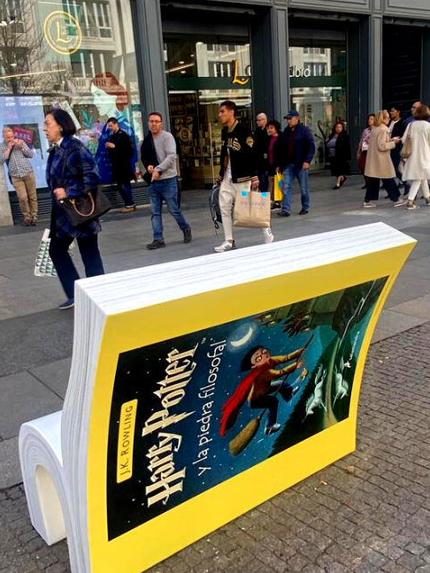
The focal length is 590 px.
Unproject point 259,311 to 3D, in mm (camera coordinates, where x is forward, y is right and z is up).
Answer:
(2181, 164, -92)

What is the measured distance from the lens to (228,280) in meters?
2.01

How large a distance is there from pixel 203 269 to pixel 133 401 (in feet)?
1.67

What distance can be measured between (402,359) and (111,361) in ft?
10.2

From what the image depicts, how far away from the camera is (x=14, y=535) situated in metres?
2.61

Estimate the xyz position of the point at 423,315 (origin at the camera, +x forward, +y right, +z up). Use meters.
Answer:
(5.34, 1.87, -0.26)

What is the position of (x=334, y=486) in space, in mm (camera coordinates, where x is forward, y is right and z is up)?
(2857, 574, -961)

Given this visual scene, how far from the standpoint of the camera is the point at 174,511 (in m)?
2.38

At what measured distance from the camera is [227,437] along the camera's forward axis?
97.0 inches

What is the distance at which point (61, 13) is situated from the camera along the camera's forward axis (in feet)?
38.5

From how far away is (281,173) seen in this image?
445 inches

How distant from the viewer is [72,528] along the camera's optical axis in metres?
2.20

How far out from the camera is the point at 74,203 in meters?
5.34

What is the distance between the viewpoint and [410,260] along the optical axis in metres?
7.36

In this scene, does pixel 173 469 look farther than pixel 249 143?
No

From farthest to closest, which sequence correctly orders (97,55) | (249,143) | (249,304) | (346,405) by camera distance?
(97,55) → (249,143) → (346,405) → (249,304)

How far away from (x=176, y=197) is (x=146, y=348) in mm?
7101

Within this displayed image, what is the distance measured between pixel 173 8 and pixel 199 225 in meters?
5.98

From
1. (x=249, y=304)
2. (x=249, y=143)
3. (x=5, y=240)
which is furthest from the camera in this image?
(x=5, y=240)

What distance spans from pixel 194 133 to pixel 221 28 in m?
2.86

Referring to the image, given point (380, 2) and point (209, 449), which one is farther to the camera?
point (380, 2)

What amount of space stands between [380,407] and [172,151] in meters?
5.65

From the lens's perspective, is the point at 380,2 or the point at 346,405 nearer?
the point at 346,405
